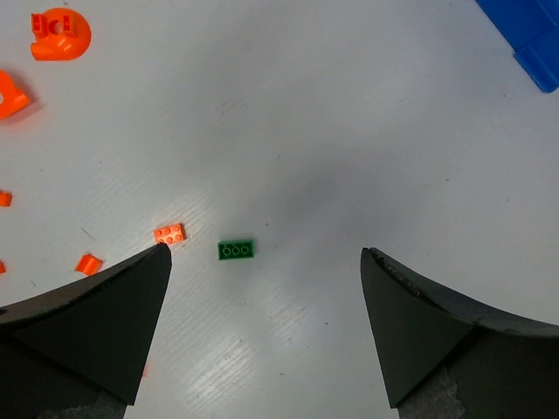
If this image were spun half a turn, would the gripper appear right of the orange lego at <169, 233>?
no
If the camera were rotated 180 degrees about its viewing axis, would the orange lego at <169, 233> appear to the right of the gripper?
yes
